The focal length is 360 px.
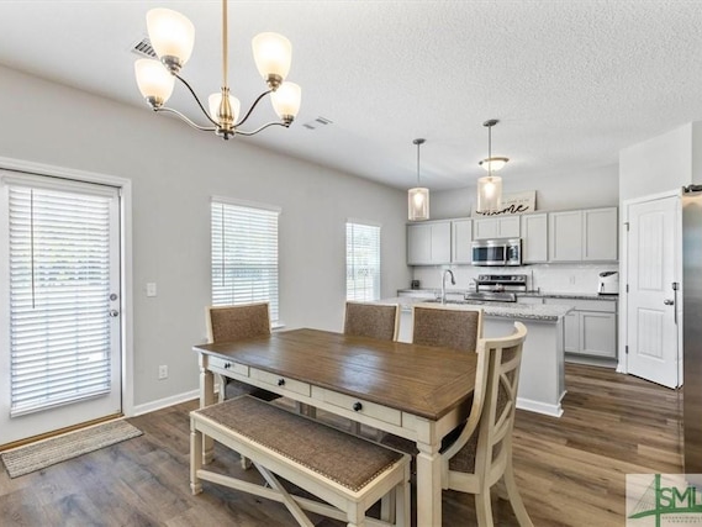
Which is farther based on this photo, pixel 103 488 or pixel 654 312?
pixel 654 312

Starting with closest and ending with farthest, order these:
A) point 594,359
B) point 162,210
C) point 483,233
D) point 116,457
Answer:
point 116,457 < point 162,210 < point 594,359 < point 483,233

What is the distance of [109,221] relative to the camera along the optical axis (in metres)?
3.05

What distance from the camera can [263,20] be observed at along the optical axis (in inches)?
79.8

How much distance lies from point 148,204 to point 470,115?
3.06 meters

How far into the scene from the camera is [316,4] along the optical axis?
1.90 metres

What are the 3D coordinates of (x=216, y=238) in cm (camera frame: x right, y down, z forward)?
(-141, -26, 378)

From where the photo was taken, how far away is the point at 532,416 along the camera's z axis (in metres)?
3.04

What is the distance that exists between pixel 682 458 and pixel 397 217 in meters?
4.90

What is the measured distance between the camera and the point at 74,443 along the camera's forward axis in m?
2.66

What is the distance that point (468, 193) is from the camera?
20.9ft

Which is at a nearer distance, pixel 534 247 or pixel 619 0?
pixel 619 0

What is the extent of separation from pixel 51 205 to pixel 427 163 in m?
4.07

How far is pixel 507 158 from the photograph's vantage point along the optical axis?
4465 mm

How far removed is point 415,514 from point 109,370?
269 centimetres

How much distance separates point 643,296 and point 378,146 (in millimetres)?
3483

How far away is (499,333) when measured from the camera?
3326 mm

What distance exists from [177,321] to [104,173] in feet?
4.68

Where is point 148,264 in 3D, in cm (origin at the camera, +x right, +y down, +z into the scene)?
(-182, 1, 325)

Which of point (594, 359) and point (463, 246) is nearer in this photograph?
point (594, 359)

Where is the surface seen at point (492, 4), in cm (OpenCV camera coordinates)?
(76, -139, 190)

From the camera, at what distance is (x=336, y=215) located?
519cm

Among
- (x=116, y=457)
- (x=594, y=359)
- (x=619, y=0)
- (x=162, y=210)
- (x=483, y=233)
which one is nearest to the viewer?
(x=619, y=0)
